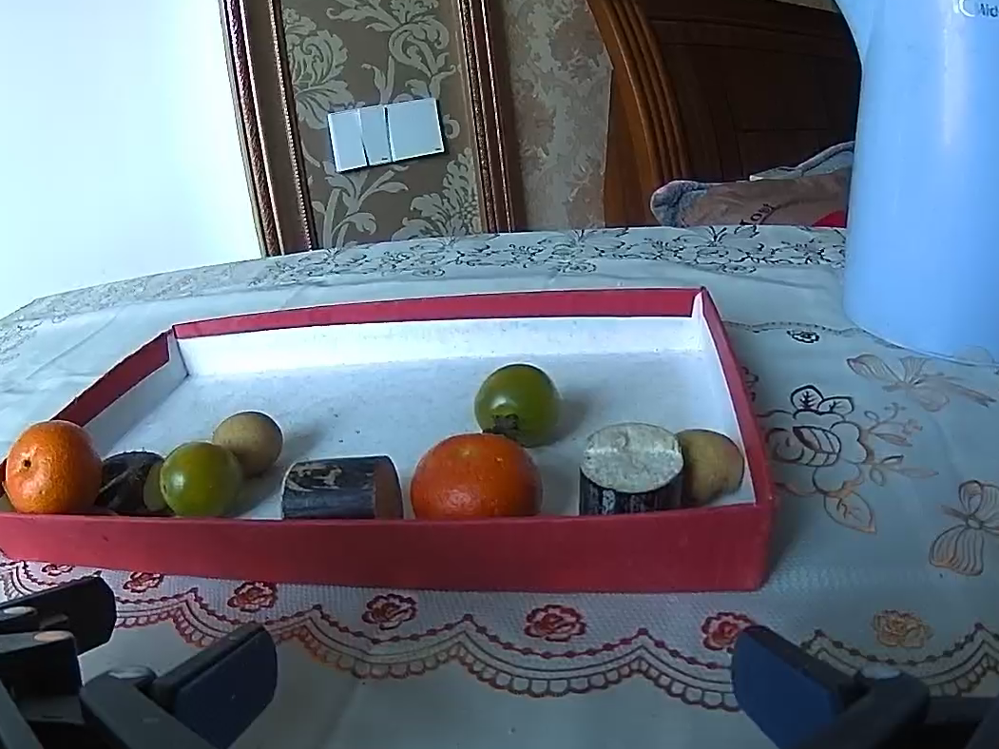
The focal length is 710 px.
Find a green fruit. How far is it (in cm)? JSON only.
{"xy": [516, 403], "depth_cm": 27.7}
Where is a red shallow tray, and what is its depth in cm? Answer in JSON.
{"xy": [685, 548], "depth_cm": 19.9}
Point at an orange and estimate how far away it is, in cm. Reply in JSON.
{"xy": [51, 463], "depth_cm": 23.3}
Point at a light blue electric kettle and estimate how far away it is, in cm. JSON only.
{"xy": [965, 231], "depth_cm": 31.0}
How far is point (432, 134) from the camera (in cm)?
100.1
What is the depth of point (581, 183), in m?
1.238
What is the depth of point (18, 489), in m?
0.233
